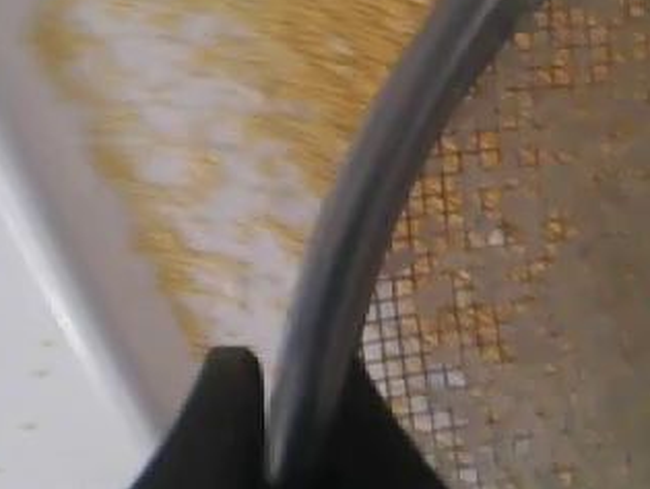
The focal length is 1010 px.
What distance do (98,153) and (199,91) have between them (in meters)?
0.03

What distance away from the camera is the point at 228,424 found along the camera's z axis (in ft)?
0.32

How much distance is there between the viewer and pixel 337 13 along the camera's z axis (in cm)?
21.2

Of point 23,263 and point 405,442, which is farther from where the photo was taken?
point 23,263

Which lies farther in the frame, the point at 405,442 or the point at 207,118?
the point at 207,118

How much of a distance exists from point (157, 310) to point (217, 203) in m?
0.03

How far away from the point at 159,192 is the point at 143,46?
32 mm

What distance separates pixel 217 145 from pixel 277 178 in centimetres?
1.5

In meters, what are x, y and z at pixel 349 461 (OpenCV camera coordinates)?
(0.002, 0.019, 0.091)

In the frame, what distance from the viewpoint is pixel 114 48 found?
0.697ft

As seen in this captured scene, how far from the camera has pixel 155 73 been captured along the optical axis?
0.700ft

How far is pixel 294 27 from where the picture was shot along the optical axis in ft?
0.69

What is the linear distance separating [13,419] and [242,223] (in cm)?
6.6

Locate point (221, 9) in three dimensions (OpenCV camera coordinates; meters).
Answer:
(-0.022, -0.050, 0.211)

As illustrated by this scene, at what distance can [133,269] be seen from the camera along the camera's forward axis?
21.9 centimetres

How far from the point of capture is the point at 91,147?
0.22 m

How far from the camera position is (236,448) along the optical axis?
0.304 ft

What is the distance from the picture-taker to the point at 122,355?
0.725ft

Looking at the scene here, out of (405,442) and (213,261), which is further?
(213,261)

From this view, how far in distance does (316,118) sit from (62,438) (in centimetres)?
8.9

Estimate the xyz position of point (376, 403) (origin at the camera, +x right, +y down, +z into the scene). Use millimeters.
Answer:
(5, 15, 102)
